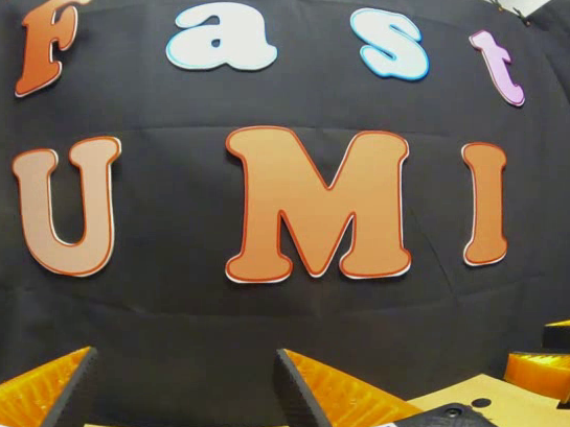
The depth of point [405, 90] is 571 mm.
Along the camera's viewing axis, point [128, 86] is 512 mm out.
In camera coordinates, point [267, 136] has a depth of 531 mm.
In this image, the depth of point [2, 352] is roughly 421 mm.
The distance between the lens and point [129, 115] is 509 mm.
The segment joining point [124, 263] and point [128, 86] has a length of 363 mm.
